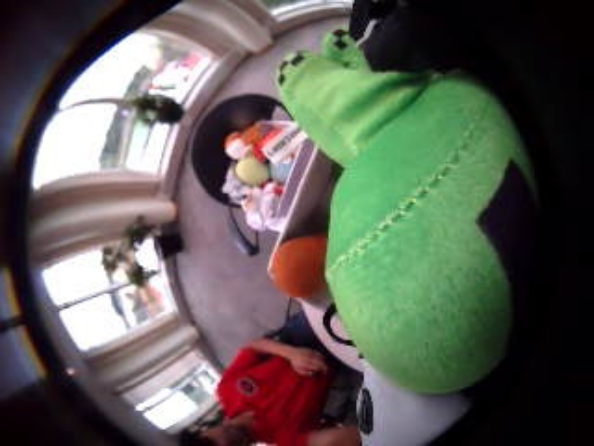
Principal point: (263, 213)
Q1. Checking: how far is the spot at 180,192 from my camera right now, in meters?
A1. 1.943 m.

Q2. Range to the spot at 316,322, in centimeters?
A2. 36.2 cm.

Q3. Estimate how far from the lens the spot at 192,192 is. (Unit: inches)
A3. 70.2 in.

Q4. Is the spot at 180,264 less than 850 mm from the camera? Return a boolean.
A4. False

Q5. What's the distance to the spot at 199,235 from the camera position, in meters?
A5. 1.712 m.

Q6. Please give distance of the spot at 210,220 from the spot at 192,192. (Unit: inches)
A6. 20.9 in.

